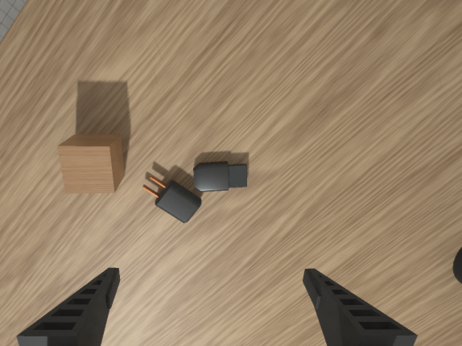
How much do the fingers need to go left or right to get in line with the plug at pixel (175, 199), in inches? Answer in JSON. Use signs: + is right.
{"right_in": -1.1}
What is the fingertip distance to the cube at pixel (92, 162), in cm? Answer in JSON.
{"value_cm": 14.9}
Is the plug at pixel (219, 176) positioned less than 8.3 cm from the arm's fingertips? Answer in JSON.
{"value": false}
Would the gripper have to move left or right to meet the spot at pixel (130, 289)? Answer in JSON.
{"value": "left"}
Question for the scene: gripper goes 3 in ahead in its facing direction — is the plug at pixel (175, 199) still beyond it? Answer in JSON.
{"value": true}
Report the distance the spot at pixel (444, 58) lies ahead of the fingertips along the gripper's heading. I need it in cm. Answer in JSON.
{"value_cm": 15.8}
